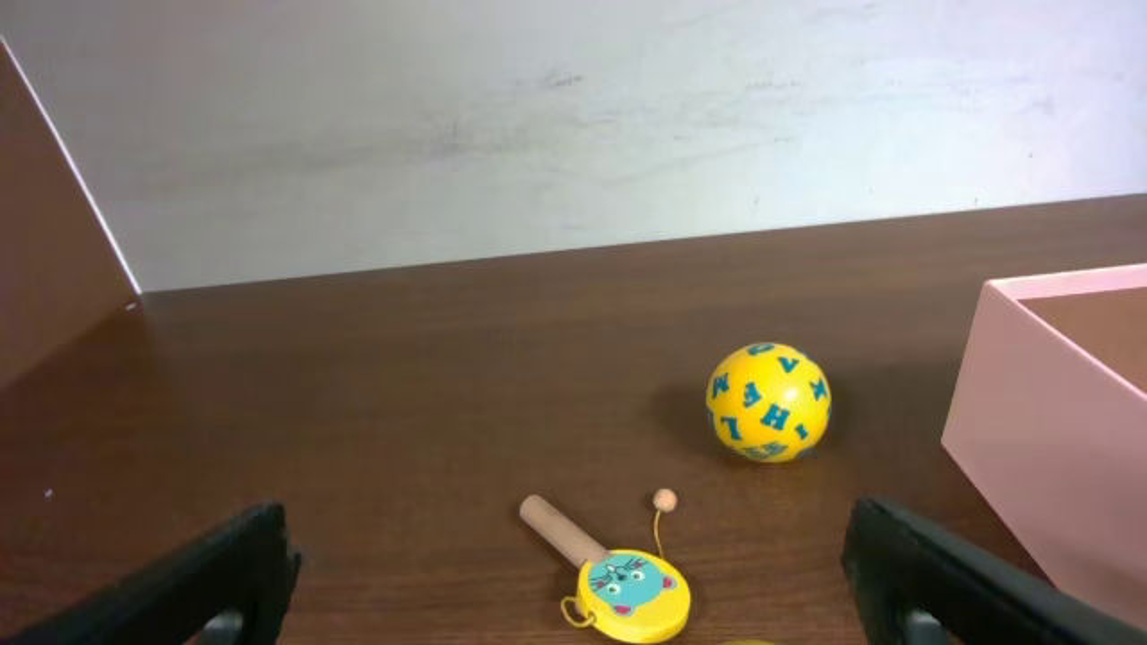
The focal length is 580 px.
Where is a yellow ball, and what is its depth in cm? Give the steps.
Location: (766, 396)
Edges: (707, 402), (830, 402)
Size in the image = 830 − 707 = 123 px
Actual size ≈ 6.7 cm
Depth = focal length × actual size / size in the image = 580 × 6.7 / 123 = 31.6 cm
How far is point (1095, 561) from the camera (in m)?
0.227
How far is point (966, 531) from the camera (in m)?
0.284
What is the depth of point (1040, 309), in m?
0.275
